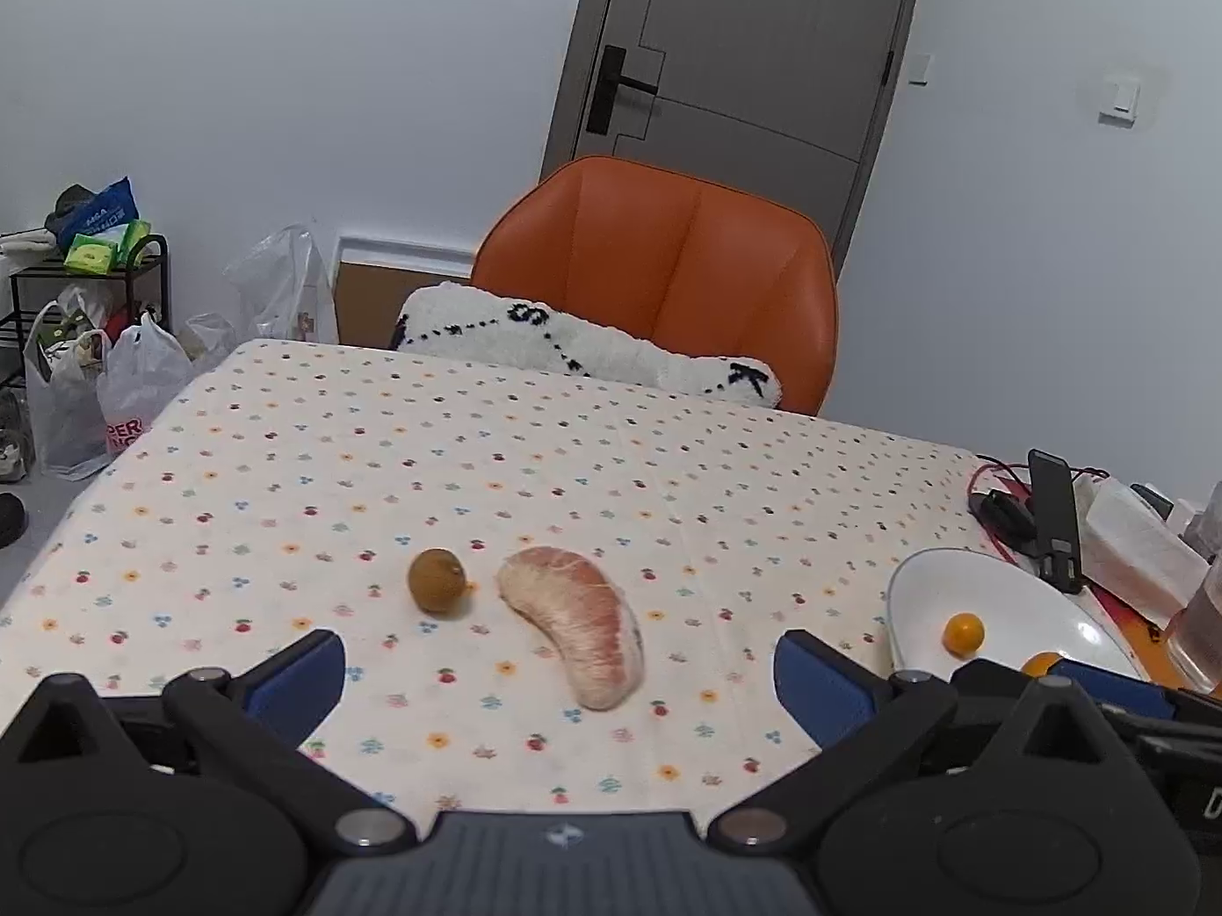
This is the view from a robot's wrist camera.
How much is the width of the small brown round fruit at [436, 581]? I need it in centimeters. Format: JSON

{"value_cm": 2.6}

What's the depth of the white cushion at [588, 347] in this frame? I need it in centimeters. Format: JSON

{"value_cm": 76.6}

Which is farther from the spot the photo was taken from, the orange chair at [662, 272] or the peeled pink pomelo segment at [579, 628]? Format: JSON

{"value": "orange chair"}

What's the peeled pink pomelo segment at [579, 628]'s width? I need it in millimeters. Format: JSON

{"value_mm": 37}

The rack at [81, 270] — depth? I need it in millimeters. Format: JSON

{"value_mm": 1263}

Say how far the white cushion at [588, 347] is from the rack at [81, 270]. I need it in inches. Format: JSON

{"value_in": 55.2}

